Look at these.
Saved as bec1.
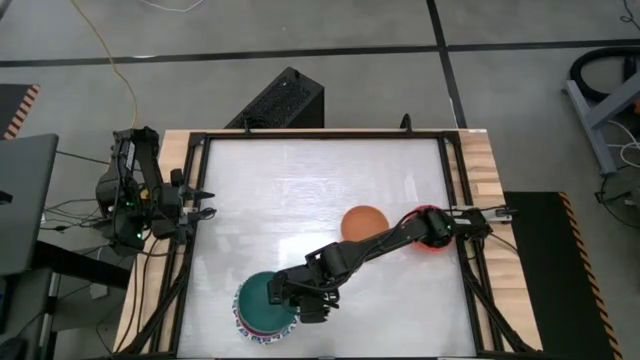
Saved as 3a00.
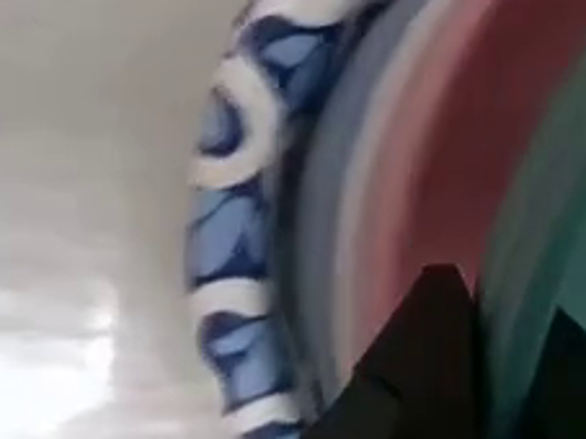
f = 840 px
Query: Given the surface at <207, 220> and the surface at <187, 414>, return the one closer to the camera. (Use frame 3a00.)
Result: The surface at <207, 220>.
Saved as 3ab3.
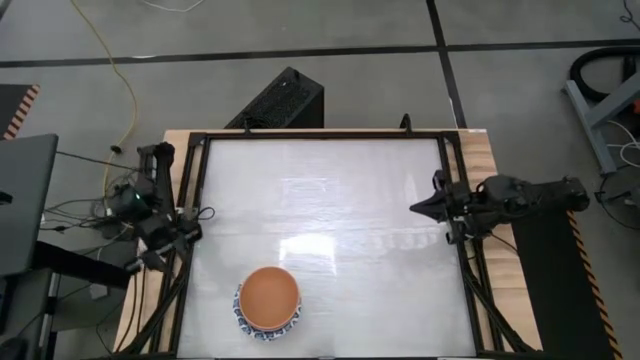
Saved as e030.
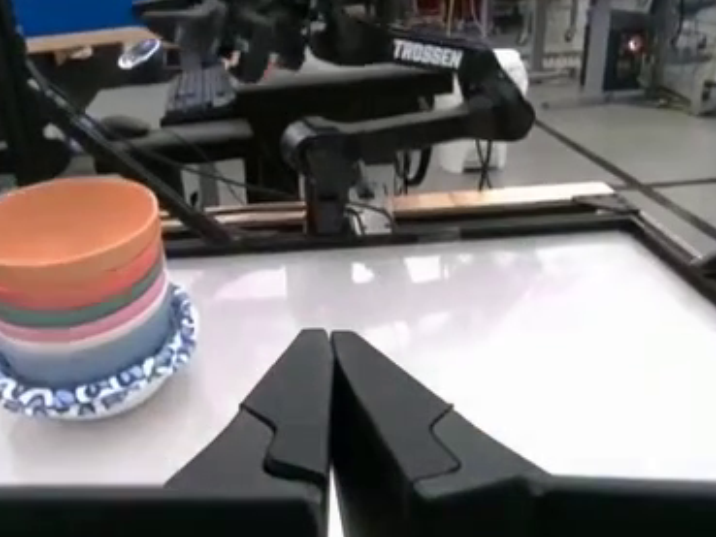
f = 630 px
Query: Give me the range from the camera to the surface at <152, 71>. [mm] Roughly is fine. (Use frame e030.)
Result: Approximately 1811 mm.
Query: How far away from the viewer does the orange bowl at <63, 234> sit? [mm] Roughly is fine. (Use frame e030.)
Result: Approximately 519 mm.
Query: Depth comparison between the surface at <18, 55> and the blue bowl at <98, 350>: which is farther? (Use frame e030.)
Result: The surface at <18, 55>.
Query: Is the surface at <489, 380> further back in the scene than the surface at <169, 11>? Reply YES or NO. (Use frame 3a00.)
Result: NO.
